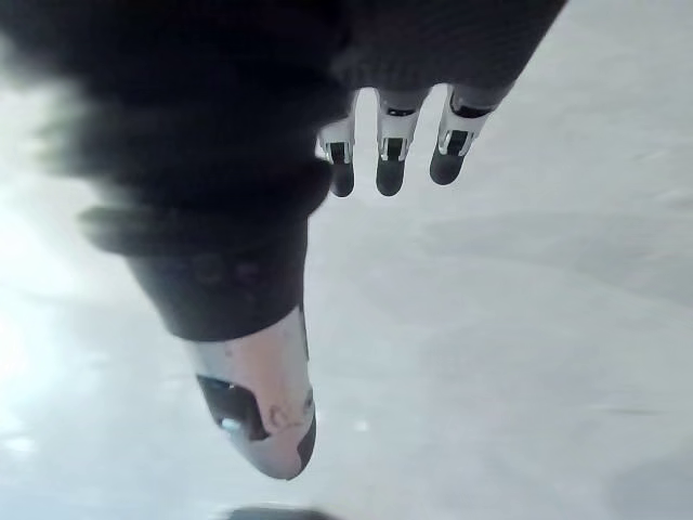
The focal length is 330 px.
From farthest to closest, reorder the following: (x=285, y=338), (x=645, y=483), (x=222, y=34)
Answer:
(x=645, y=483) > (x=285, y=338) > (x=222, y=34)

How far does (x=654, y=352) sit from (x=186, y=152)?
221 millimetres

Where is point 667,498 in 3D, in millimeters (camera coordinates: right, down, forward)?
(152, 105, 144)

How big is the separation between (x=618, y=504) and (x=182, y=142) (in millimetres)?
226

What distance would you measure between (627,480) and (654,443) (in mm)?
22

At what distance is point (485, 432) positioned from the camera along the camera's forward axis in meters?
0.162

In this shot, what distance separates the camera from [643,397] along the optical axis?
15.7 centimetres

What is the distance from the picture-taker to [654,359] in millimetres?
160

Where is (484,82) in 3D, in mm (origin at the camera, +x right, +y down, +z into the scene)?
(28, -36, 62)

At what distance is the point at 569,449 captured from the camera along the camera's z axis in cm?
15.6

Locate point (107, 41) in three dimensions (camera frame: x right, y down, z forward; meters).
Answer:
(-0.023, -0.023, 0.032)

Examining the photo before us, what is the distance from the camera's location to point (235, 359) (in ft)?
0.187

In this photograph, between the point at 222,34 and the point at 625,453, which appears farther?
the point at 625,453

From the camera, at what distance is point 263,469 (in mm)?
75

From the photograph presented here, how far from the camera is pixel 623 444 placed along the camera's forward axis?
153 mm

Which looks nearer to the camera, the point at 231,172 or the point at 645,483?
the point at 231,172

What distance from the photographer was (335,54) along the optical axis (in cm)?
4.3

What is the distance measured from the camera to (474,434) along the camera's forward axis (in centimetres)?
16.2

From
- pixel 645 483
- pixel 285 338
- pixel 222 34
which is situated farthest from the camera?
pixel 645 483

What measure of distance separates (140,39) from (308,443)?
79mm

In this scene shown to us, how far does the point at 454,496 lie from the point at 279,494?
0.282 feet
